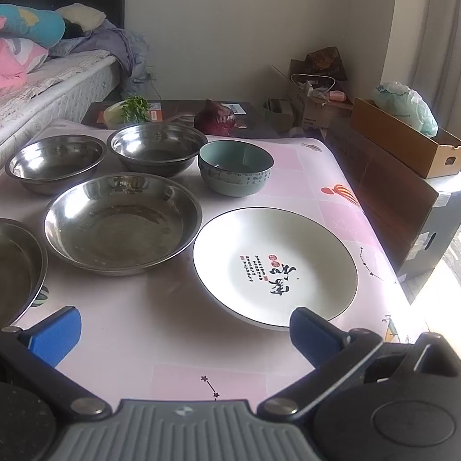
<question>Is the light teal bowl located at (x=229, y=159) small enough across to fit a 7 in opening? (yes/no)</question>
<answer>yes</answer>
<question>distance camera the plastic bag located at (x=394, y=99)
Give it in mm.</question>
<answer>901 mm</answer>
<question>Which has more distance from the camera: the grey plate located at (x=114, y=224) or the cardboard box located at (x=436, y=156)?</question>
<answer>the cardboard box</answer>
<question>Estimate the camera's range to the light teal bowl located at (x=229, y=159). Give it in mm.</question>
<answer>519 mm</answer>
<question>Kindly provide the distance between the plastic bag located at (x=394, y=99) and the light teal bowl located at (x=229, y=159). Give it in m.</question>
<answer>0.84 m</answer>
